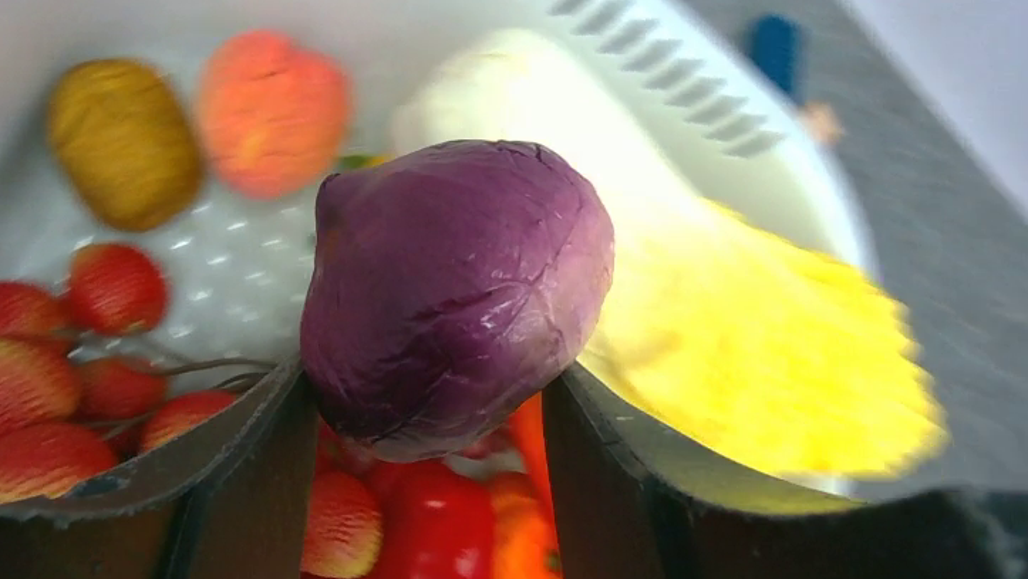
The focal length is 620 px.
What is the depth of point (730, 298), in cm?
19.4
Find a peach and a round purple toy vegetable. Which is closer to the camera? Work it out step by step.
Peach: at (270, 111), depth ~ 23.6 cm
Round purple toy vegetable: at (452, 288), depth ~ 10.3 cm
Compare the depths: 10.3 < 23.6
Closer: round purple toy vegetable
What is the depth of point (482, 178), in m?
0.112
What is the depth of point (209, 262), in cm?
27.6
